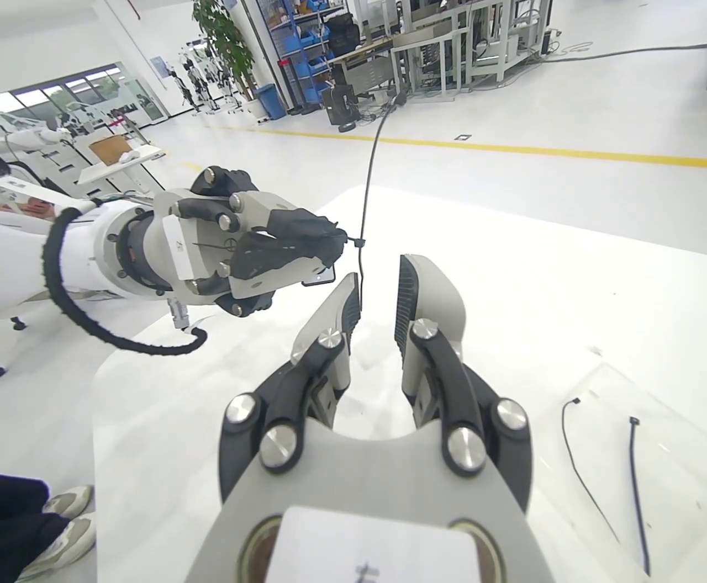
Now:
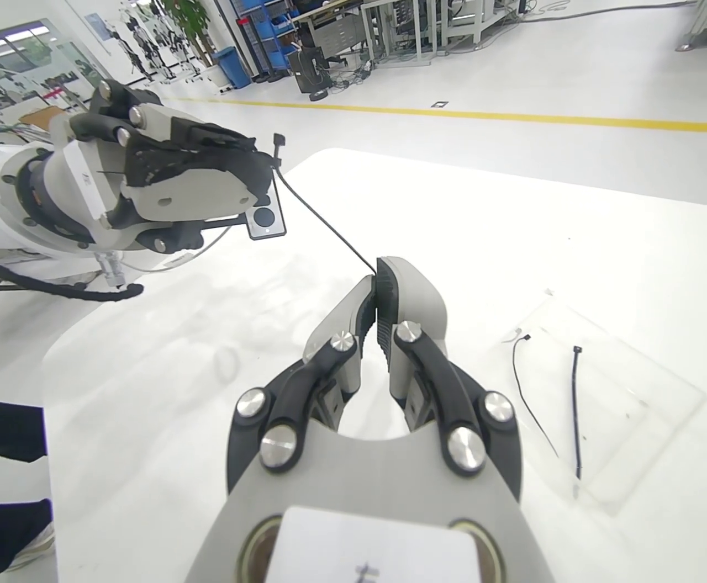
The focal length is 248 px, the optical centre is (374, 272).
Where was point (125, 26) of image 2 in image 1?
[182, 67]
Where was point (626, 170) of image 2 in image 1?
[659, 207]
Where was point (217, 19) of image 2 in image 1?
[261, 60]
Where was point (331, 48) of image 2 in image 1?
[361, 85]
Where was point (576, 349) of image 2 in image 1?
[633, 420]
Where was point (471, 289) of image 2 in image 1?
[512, 342]
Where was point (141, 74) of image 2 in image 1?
[190, 105]
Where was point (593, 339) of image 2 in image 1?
[651, 412]
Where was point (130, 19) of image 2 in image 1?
[187, 60]
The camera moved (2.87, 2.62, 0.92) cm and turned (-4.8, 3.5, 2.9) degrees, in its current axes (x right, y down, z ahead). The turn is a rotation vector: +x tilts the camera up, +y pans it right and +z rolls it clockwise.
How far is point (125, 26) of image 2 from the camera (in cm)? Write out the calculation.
In image 1: (182, 67)
Lens distortion: small
Without the rotation = (182, 67) rotated by (4.8, -3.5, -2.9) degrees = (127, 28)
Parallax in x = 127 - 125 = 2 px, too small to triangulate
Depth ≈ 381.8 cm
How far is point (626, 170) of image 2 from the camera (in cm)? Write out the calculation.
In image 1: (659, 207)
Lens distortion: small
Without the rotation = (659, 207) rotated by (4.8, -3.5, -2.9) degrees = (629, 176)
Parallax in y = 176 - 170 = 6 px, too small to triangulate
Depth ≈ 124.9 cm
